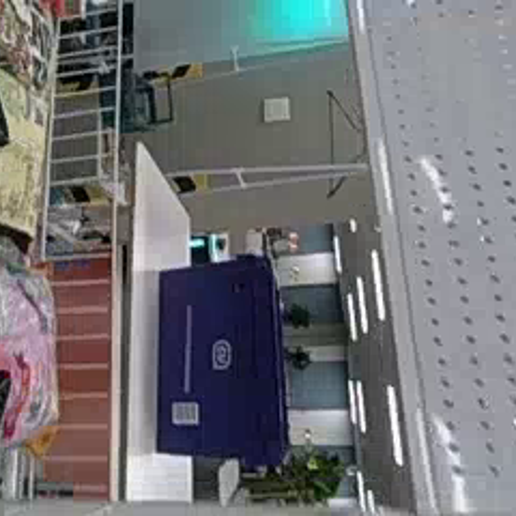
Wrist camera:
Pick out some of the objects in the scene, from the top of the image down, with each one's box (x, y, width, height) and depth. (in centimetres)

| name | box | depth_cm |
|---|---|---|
| dark blue box | [157, 256, 131, 211] | 121.0 |
| green potted plant | [284, 303, 28, 26] | 1246.4 |
| green potted plant | [286, 346, 26, 24] | 1246.9 |
| green potted plant | [243, 447, 103, 58] | 821.4 |

